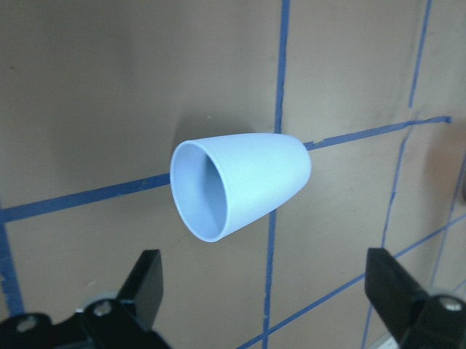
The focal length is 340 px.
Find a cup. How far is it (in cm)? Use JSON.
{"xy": [228, 179], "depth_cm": 23.1}
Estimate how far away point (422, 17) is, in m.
0.429
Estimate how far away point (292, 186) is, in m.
0.281
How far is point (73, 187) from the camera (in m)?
0.241
